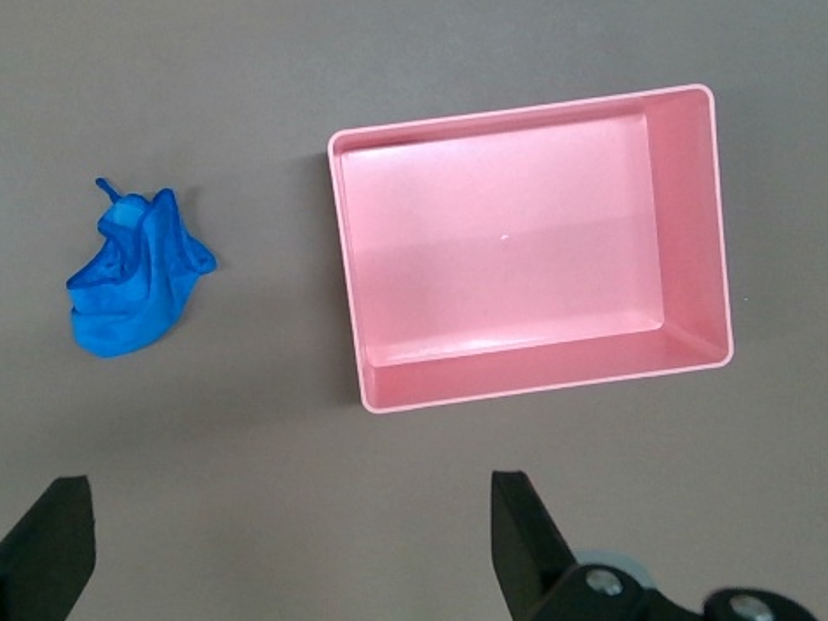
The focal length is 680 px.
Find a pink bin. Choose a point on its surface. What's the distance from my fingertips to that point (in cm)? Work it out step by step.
Where the fingertips would meet: at (292, 485), depth ≈ 16.4 cm
Pink bin: at (536, 246), depth ≈ 65.7 cm
Ahead = object depth - fingertip depth = 65.7 - 16.4 = 49.3 cm
Right of the fingertips ≈ 20.4 cm
Down from the fingertips ≈ -5.3 cm
Total distance = sqrt(ahead^2 + right^2 + down^2) = sqrt(49.3^2 + 20.4^2 + (-5.3)^2) = 53.6 cm
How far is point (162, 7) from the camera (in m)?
0.636
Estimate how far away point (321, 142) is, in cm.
64.8
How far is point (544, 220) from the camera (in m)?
0.655
